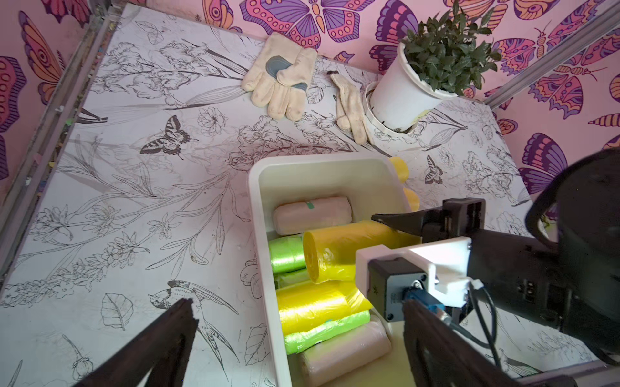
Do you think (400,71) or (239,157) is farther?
(400,71)

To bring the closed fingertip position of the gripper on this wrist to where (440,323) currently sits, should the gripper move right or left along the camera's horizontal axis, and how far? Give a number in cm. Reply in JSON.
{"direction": "right", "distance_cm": 5.1}

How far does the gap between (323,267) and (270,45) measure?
50.2 cm

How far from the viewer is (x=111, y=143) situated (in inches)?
13.82

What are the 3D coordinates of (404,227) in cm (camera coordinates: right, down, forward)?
(11.1, 3.8, 23.1)

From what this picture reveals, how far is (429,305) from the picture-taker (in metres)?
0.147

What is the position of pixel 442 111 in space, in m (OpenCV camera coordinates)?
(0.431, -0.223, 0.657)

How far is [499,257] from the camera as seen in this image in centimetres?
16.4

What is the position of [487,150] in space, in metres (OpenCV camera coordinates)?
(0.565, -0.110, 0.655)

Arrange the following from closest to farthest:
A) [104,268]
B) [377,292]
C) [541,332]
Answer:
[377,292] → [104,268] → [541,332]

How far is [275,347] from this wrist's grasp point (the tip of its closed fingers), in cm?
12.6

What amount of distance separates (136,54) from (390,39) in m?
0.585

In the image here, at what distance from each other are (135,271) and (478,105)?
1012mm

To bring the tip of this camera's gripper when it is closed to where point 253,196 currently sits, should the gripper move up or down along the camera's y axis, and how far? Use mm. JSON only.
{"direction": "up", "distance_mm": 44}

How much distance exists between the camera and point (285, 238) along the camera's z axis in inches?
13.38

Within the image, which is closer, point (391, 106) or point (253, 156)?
point (253, 156)

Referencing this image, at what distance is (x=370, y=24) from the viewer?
0.529 m

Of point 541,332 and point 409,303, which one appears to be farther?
point 541,332

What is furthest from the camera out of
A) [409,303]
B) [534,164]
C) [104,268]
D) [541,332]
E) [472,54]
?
[534,164]

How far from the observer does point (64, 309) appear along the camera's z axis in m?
0.267

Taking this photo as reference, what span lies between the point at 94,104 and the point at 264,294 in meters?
0.418

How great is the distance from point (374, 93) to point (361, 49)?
0.445ft

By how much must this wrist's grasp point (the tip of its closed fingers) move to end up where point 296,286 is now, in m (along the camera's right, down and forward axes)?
(-0.004, 0.070, 0.196)

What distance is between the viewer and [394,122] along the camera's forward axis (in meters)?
0.521

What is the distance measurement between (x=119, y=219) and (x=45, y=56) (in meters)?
0.309

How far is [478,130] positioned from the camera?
0.679 meters

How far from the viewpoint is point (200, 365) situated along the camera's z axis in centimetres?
28.5
